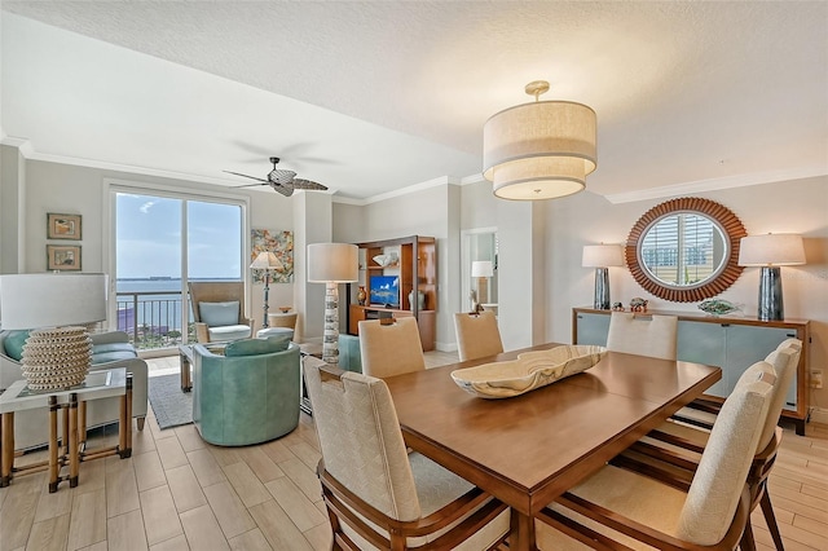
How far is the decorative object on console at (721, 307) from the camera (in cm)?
343.4
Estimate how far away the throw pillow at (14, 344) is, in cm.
270.8
